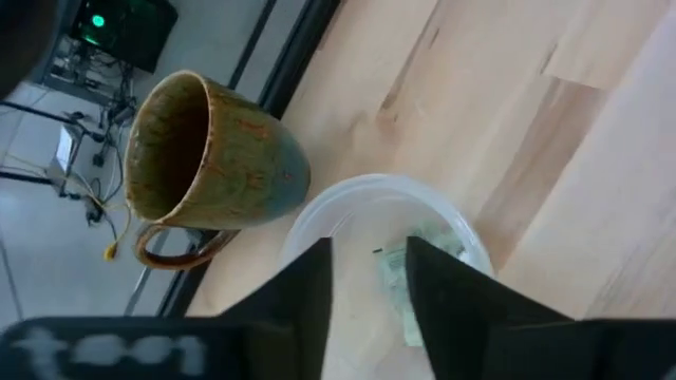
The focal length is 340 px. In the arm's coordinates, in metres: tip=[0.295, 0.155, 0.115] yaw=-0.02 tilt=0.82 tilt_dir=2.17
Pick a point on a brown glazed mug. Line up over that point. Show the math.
Brown glazed mug: pixel (217, 168)
Spot straight below the gripper: (465, 273)
Gap right in the picture ≈ -0.106 m
Gap up in the picture ≈ 0.055 m
Picture right, in the arm's axes = (cos(yaw), sin(yaw)) = (cos(-0.02), sin(-0.02)) = (1.000, -0.020)
Picture up, in the arm's axes = (-sin(yaw), cos(yaw)) = (0.020, 1.000)
Move = gap right × picture right + gap up × picture up = -0.106 × (1.000, -0.020) + 0.055 × (0.020, 1.000) = (-0.105, 0.057) m
New position = tip + move = (0.295, 0.155) + (-0.105, 0.057) = (0.190, 0.212) m
Distance to move = √((-0.105)² + 0.057²) = 0.119 m
Already lined up (within 0.02 m)? 0.119 ≥ 0.02, so no
